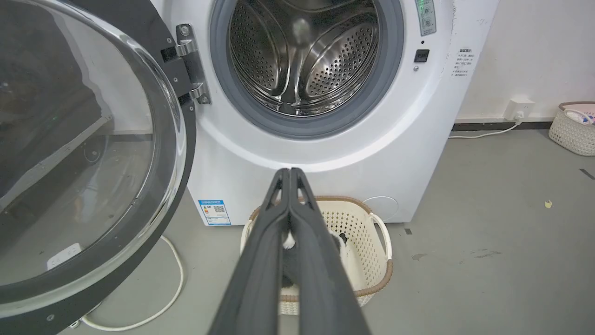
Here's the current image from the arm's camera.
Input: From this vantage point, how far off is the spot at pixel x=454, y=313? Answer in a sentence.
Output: The image puts the spot at pixel x=454, y=313 at a depth of 48.8 cm.
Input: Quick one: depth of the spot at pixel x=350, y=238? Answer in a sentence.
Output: The image puts the spot at pixel x=350, y=238 at a depth of 59.1 cm.
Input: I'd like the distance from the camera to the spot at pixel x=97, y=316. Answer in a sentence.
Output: The depth of the spot at pixel x=97, y=316 is 51.7 cm.
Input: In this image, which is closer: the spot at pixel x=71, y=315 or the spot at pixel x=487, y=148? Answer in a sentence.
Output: Of the spot at pixel x=71, y=315 and the spot at pixel x=487, y=148, the camera is closer to the spot at pixel x=71, y=315.
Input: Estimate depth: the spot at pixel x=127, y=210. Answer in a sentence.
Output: The range from the camera to the spot at pixel x=127, y=210 is 32.4 cm.
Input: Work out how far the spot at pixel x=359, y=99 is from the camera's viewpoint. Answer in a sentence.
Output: Relative to the camera, the spot at pixel x=359, y=99 sits at a depth of 45.8 cm.
